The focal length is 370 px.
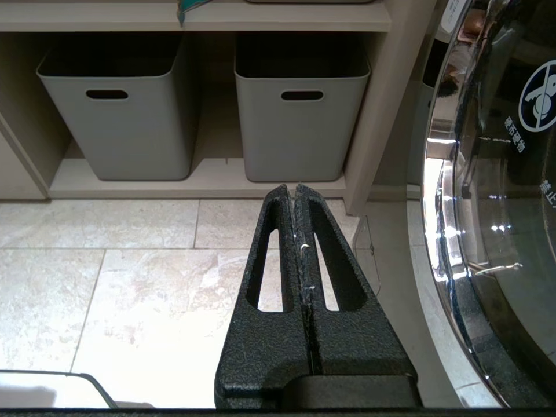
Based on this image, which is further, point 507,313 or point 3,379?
point 3,379

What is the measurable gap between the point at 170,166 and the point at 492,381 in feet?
2.450

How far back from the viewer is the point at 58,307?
0.751m

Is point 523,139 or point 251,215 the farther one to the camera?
point 251,215

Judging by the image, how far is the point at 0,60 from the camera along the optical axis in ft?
2.326

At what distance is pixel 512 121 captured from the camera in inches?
13.10

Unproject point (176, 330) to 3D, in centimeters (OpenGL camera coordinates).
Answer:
(-20.2, -24.2, -73.5)

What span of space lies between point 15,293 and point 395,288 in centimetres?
75.8

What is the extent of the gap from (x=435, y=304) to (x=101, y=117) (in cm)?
69.1

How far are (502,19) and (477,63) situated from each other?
4.9cm

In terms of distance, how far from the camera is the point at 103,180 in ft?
3.007

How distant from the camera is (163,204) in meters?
0.933

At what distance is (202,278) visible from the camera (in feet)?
2.663

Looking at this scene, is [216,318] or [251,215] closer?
[216,318]

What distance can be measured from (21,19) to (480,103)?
2.236ft

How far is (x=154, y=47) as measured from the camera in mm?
922

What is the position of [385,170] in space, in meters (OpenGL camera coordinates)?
(0.181, 0.065, -0.647)

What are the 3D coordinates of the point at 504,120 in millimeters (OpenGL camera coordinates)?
(202, 79, -344)

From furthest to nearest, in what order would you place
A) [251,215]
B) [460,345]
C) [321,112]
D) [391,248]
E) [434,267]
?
[251,215] > [321,112] > [391,248] > [434,267] > [460,345]

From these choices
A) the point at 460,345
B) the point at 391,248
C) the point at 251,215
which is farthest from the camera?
the point at 251,215

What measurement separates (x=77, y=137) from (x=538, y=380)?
2.824 ft

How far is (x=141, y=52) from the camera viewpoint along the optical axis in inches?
36.57

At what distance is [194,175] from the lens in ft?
3.103
